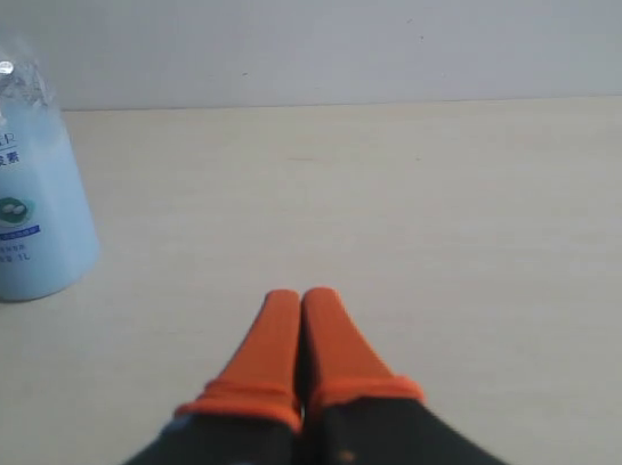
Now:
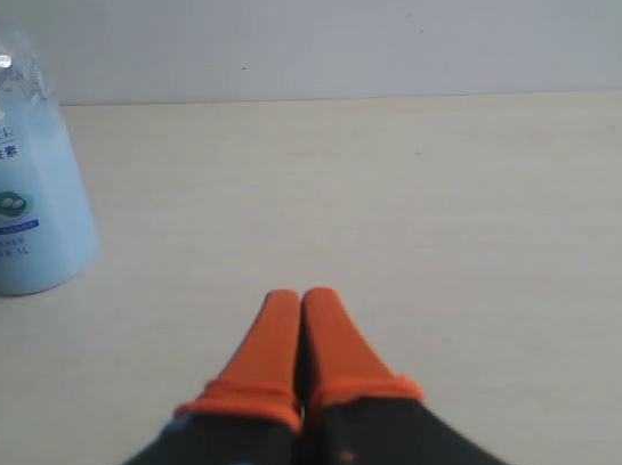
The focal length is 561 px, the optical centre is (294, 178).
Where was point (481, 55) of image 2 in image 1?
[479, 60]
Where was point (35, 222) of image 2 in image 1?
[37, 228]
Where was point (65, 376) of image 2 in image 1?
[66, 381]
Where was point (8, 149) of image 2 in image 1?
[10, 156]
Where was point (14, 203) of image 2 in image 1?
[15, 209]
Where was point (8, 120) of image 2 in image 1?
[10, 126]
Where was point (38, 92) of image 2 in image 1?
[39, 99]
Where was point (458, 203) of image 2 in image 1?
[457, 207]
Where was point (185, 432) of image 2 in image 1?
on the gripper
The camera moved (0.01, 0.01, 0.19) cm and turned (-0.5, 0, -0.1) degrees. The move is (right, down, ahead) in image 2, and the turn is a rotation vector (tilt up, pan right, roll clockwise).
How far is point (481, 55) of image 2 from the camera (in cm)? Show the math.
Same point in image 1: (479, 60)
Lens distortion: small
Without the rotation = (479, 60) rotated by (0.5, 0, 0.1) degrees = (480, 55)
Shift in x = 480 - 481 = -1 px, too small to triangulate
Estimated depth ≈ 64.4 cm
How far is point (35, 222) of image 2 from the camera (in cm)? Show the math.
Same point in image 1: (37, 228)
Lens distortion: small
Without the rotation = (37, 228) rotated by (0.5, 0, 0.1) degrees = (37, 223)
Shift in x = 37 - 35 = 2 px, too small to triangulate
Estimated depth ≈ 39.0 cm
